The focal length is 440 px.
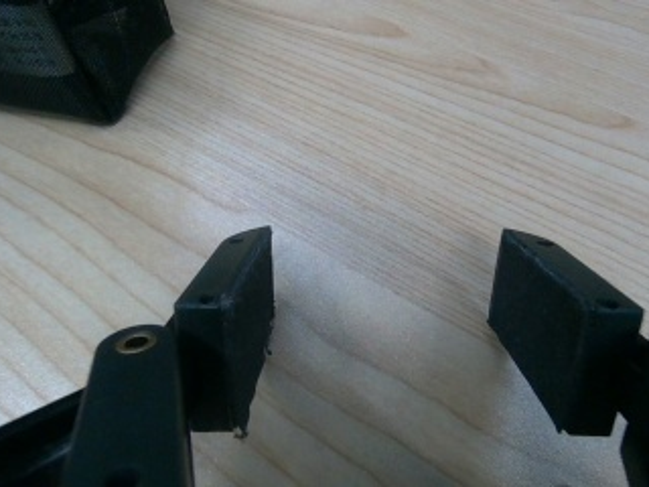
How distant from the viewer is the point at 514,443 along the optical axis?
0.306ft

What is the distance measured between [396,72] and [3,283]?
132 mm

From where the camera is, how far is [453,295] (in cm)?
11.1

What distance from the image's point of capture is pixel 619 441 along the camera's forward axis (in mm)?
89

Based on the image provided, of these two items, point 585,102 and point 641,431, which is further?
point 585,102

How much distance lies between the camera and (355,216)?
4.83 inches

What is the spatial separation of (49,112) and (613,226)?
0.553 ft

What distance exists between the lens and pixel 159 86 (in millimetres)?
149

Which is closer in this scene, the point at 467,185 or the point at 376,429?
the point at 376,429

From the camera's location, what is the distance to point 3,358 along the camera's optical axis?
4.09 inches

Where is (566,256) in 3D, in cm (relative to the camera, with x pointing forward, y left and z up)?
(7.7, -4.3, -0.2)

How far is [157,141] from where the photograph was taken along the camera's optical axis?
137 mm

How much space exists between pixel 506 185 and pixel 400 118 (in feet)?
0.129

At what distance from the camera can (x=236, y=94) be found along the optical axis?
146 millimetres

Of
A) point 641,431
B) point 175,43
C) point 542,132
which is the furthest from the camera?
point 175,43

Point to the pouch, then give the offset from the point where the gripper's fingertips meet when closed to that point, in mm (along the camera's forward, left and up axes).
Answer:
(41,51), offset (0, 83, 54)

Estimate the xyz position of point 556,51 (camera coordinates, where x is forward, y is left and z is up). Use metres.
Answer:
(0.157, -0.085, 0.070)

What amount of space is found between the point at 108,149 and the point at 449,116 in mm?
106
